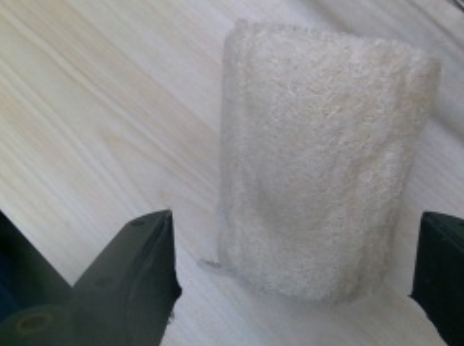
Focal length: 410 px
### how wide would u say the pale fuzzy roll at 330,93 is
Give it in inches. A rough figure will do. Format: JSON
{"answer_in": 2}

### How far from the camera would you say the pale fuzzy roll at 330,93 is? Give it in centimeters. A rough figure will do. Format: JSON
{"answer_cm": 11}

